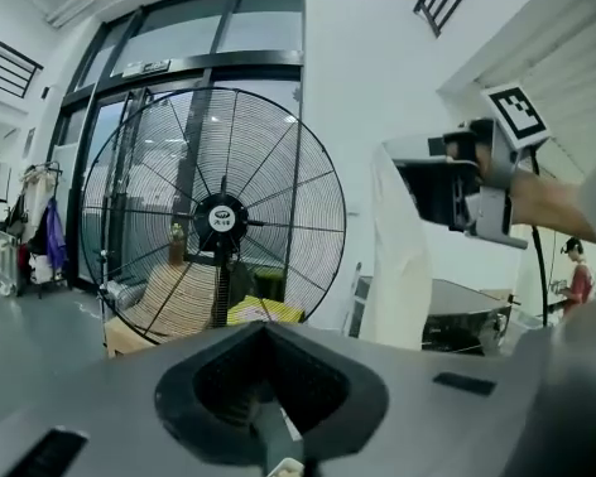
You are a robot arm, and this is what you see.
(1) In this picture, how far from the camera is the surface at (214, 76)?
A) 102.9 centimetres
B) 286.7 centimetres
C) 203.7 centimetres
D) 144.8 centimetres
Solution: D
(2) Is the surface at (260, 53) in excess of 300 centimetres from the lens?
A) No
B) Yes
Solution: A
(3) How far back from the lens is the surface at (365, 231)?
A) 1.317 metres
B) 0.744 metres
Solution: A
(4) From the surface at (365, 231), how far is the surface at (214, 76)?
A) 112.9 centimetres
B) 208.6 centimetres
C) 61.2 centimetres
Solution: B
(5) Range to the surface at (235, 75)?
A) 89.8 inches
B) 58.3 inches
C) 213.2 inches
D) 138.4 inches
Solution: B
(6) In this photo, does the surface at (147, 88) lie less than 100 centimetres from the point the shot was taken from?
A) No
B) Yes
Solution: A
